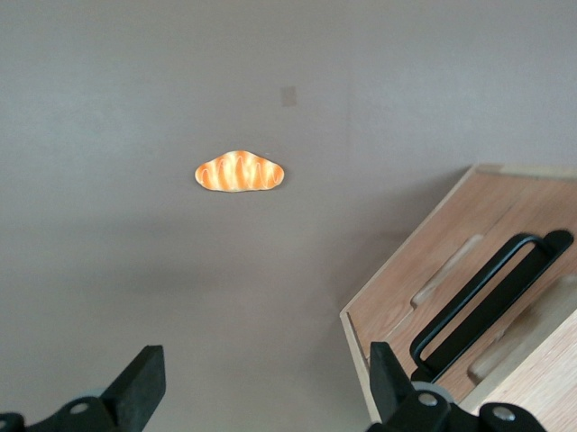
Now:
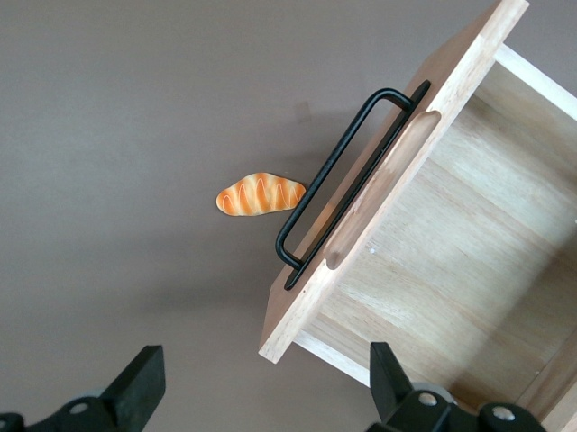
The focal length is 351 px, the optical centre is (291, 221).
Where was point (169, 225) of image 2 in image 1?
[147, 193]
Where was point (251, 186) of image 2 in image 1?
[230, 162]
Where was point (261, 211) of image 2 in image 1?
[239, 188]
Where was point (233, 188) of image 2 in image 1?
[213, 163]
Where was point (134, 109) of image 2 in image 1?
[123, 73]
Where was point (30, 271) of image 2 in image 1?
[4, 223]
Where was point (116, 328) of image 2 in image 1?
[86, 288]
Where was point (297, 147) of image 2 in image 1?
[280, 129]
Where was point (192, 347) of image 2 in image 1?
[158, 315]
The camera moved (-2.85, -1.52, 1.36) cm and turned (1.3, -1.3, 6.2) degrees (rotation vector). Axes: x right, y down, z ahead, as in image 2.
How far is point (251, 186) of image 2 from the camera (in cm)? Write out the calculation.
Same point in image 1: (230, 162)
Lens distortion: small
Corrected for the turn = (230, 162) rotated by (-1.3, 1.3, -6.2) degrees = (233, 177)
Disparity in x = 233 - 251 = -18 px
Pixels from centre = 233 - 291 = -58 px
Depth = (focal length × move right - pixels from centre × move ahead) / disparity = (351 × (-2.85) - (-58) × 1.36) / (-18) = (-1000.35 - (-78.88)) / (-18) = -921.47 / (-18) = 51.2 cm
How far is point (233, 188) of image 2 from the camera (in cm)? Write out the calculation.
Same point in image 1: (213, 163)
Lens distortion: small
Corrected for the turn = (213, 163) rotated by (-1.3, 1.3, -6.2) degrees = (216, 180)
Disparity in x = 216 - 233 = -17 px
Pixels from centre = 216 - 291 = -75 px
Depth = (focal length × move right - pixels from centre × move ahead) / disparity = (351 × (-2.85) - (-75) × 1.36) / (-17) = (-1000.35 - (-102)) / (-17) = -898.35 / (-17) = 52.8 cm
